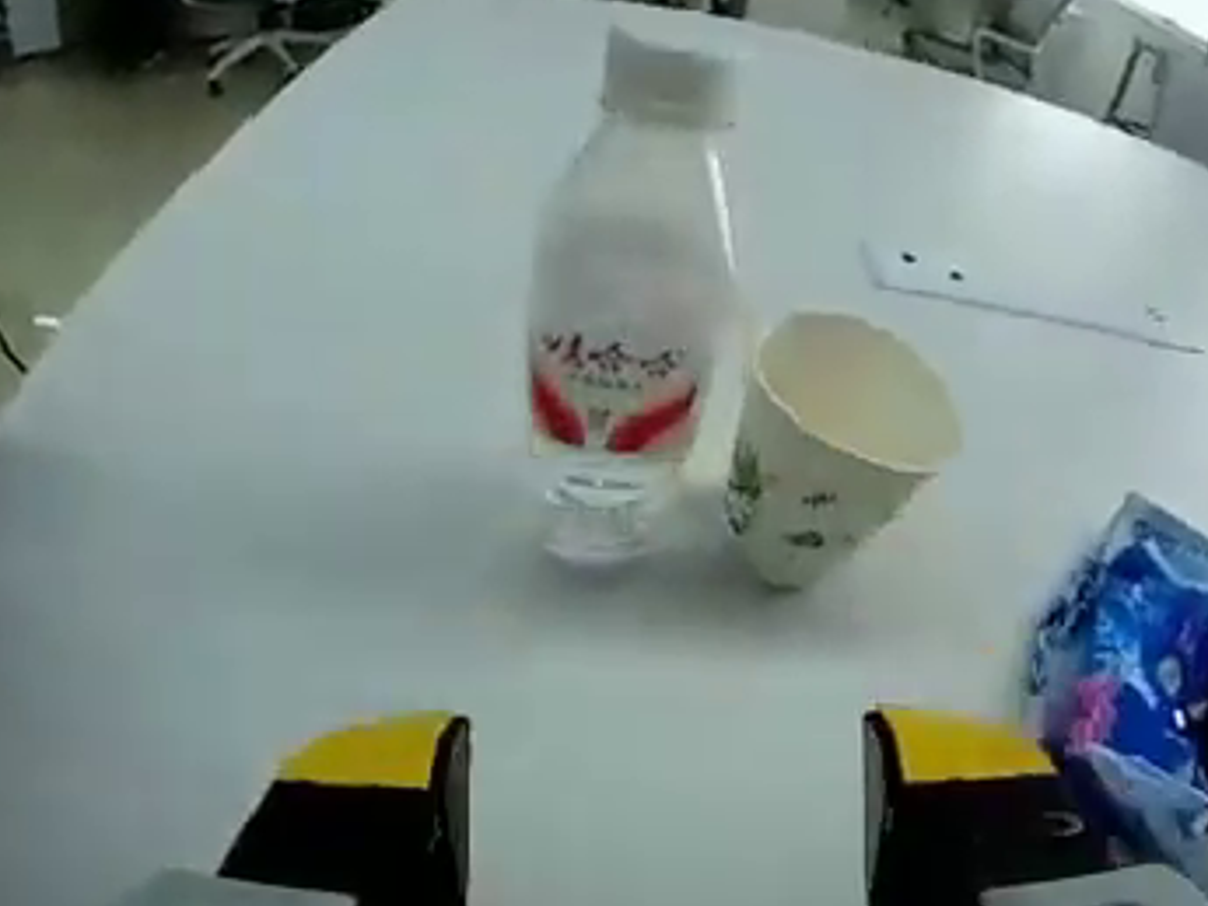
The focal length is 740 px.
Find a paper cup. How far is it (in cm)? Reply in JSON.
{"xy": [824, 446], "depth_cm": 20.4}
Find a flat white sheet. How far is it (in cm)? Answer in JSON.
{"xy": [1038, 292], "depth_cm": 47.0}
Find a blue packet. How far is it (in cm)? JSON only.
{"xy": [1143, 655], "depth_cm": 22.7}
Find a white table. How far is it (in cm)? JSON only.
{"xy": [225, 578], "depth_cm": 22.0}
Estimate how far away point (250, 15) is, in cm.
236.3
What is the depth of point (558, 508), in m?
0.23
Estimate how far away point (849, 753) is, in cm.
21.7
